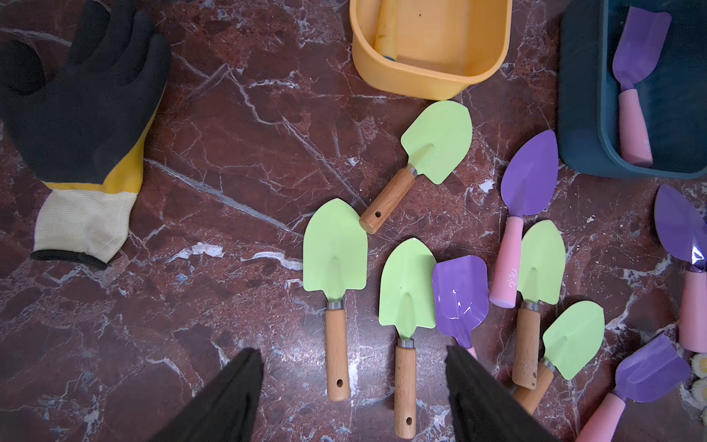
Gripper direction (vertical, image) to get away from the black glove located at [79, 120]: down.
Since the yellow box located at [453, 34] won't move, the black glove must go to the right in the image to meet it.
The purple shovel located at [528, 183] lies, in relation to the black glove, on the right side of it in the image.
